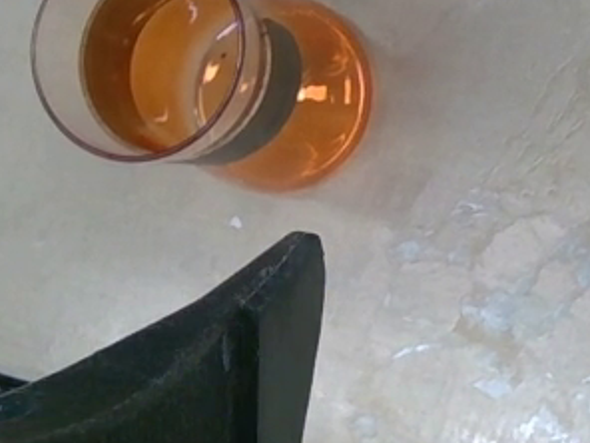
Need depth of pixel (559,24) from the camera.
A. 0.36 m
B. 1.36 m
C. 0.70 m
A

please estimate depth for pixel (76,114)
A. 0.18 m
B. 0.48 m
C. 0.29 m
C

Please report the distance between the lens and pixel (393,340).
A. 0.23 m
B. 0.39 m
B

What is the direct line distance between pixel (24,314) and pixel (489,192)?
A. 0.23 m
B. 0.06 m
C. 0.11 m
D. 0.47 m
A

I want to know how far pixel (489,192) is from the camera.
A. 0.17 m
B. 0.08 m
C. 0.04 m
D. 0.37 m
D

How far from pixel (220,410) is pixel (559,24)?
A. 0.67 m
B. 0.31 m
C. 0.14 m
B

Relative to the camera, is pixel (220,410) farther off than pixel (24,314)?
A. Yes
B. No
B

